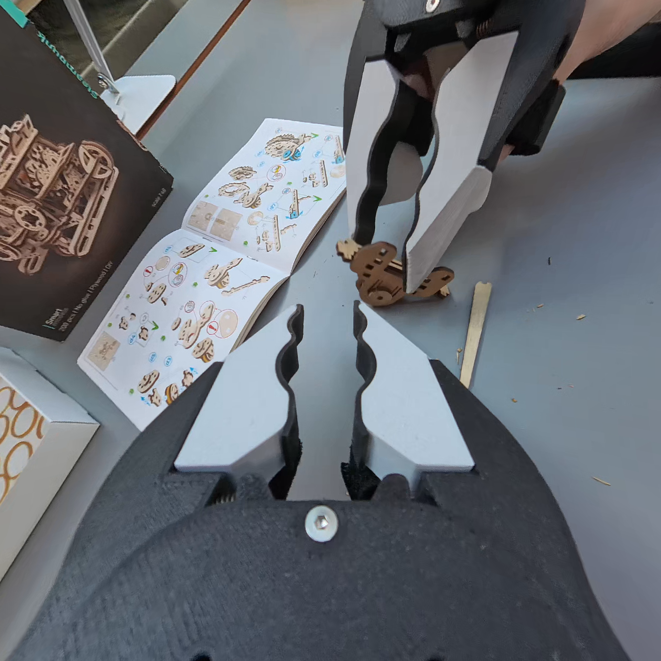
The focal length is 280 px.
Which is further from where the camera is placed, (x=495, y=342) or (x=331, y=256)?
(x=331, y=256)

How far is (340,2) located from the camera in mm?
344

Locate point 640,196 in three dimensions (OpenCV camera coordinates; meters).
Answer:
(0.182, -0.079, 0.163)

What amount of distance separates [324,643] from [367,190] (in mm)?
163

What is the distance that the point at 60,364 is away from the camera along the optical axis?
0.819ft

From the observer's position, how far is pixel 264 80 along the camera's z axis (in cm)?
32.8

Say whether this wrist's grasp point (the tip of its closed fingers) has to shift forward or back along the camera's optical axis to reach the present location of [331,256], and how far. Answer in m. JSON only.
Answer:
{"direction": "forward", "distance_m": 0.058}

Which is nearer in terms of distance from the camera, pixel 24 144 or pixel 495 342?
pixel 495 342

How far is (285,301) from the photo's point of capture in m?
0.208

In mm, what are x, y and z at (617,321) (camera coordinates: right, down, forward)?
(150, -5, 145)

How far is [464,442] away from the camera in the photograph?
0.068m

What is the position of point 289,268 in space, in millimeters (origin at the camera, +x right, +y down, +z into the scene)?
(-32, -48, 214)

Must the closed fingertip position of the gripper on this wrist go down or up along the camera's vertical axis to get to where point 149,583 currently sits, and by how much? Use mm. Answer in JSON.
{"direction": "down", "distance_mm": 54}

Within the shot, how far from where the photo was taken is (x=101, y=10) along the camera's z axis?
323.0 centimetres

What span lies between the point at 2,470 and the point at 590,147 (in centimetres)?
49.3

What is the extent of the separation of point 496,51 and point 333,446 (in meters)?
0.189

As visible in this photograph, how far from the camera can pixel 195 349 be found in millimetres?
204

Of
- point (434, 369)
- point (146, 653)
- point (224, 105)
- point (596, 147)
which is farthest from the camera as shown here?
point (224, 105)

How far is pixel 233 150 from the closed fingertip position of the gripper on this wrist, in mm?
250

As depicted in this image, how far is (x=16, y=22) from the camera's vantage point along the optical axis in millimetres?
179

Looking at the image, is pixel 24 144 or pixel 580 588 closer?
pixel 580 588

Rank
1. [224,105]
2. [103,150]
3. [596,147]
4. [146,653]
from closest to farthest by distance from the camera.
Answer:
1. [146,653]
2. [596,147]
3. [103,150]
4. [224,105]

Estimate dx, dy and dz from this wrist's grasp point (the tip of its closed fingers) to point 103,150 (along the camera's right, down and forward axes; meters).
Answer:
(-0.194, -0.140, 0.085)

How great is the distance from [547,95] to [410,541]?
16.8 centimetres

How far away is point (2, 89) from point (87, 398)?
22.0cm

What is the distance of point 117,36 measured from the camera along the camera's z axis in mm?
2938
